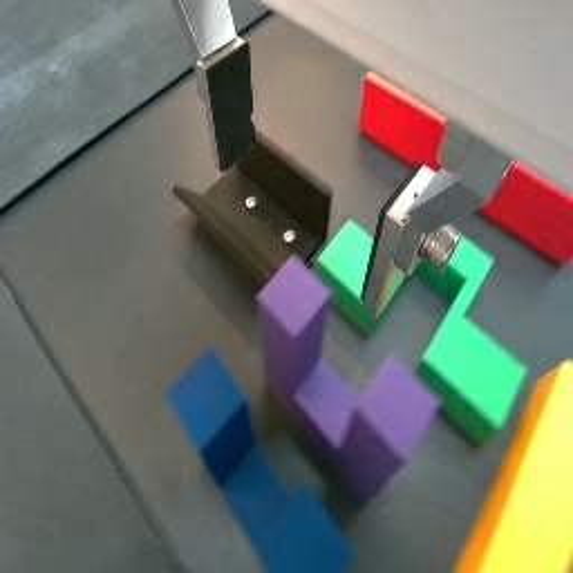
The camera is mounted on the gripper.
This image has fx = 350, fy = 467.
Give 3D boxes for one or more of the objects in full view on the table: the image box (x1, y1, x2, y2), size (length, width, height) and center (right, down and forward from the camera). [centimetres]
1. blue block: [168, 349, 255, 483]; [3.2, 2.9, 10.1]; [-3.9, 7.0, 21.6] cm
2. purple block: [293, 356, 439, 501]; [7.0, 3.4, 10.0]; [4.0, 6.1, 22.3] cm
3. purple block: [257, 257, 329, 405]; [3.3, 3.2, 10.0]; [0.5, 3.3, 24.1] cm

